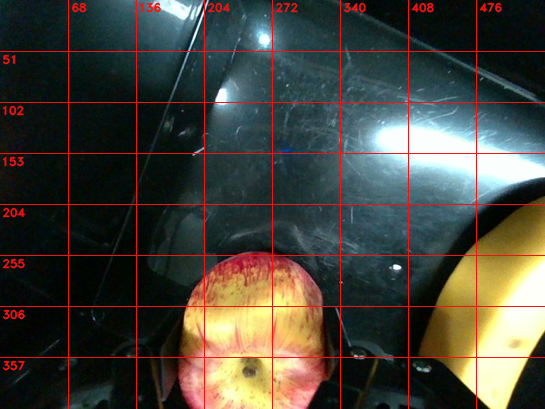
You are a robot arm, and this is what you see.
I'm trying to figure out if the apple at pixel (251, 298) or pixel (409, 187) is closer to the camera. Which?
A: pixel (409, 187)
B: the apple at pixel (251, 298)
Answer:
B: the apple at pixel (251, 298)
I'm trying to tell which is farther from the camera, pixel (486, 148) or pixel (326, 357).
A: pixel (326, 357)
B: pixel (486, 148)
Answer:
B: pixel (486, 148)
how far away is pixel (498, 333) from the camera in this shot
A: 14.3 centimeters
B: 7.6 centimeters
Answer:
A: 14.3 centimeters
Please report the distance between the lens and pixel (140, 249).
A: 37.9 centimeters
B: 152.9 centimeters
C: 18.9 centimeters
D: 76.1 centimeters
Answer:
C: 18.9 centimeters
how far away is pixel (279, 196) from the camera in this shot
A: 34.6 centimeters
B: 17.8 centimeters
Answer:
B: 17.8 centimeters
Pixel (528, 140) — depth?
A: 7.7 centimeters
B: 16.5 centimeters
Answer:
B: 16.5 centimeters
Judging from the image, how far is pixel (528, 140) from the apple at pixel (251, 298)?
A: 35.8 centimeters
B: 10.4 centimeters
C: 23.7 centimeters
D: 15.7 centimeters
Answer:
D: 15.7 centimeters
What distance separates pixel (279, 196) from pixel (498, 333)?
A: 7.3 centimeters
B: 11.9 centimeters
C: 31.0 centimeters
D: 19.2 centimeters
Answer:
B: 11.9 centimeters
